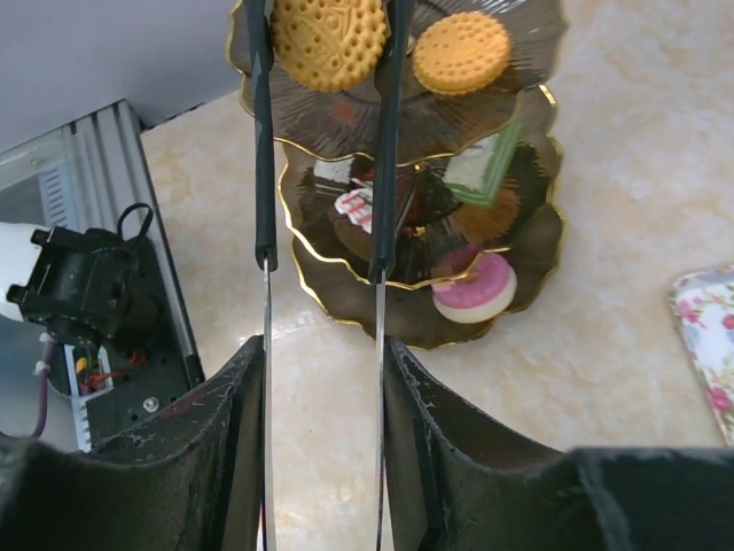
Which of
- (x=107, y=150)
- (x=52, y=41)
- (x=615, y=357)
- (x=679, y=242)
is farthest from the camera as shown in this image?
(x=107, y=150)

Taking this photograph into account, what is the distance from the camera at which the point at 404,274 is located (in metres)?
0.348

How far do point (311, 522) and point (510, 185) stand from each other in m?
0.308

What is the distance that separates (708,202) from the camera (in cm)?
46.5

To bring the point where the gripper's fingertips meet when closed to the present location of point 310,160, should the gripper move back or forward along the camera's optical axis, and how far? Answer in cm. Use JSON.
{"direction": "forward", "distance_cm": 22.1}

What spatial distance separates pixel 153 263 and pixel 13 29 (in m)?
0.285

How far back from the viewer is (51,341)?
49.1 centimetres

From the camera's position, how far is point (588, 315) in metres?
0.441

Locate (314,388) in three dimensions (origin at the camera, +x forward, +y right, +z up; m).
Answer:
(0.446, -0.048, -0.102)

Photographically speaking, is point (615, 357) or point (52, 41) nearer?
point (615, 357)

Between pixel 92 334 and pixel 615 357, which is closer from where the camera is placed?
pixel 92 334

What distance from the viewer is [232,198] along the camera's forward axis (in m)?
0.537

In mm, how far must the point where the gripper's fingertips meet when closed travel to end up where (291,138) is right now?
134

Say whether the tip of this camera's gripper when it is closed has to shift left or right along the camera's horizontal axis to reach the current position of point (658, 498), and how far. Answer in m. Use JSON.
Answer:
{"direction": "right", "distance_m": 0.031}

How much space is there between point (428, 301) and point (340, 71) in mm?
330

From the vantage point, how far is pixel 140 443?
0.230 ft

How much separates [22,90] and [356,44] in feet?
1.967

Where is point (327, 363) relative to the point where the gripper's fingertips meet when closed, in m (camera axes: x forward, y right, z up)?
(0.305, -0.025, -0.059)

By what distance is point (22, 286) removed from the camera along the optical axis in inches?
13.44

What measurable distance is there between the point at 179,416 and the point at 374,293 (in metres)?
0.373

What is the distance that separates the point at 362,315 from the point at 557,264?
0.555ft

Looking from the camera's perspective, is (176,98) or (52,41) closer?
(52,41)

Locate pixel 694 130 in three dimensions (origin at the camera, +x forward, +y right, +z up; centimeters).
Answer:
(49.6, 31.8, 14.1)

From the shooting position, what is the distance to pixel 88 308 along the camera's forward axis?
35.9cm

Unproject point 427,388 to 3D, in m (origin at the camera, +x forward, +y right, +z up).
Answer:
(0.102, 0.012, -0.023)

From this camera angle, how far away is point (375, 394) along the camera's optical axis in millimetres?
438

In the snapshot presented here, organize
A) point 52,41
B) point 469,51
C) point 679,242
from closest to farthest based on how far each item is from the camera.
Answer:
1. point 469,51
2. point 679,242
3. point 52,41
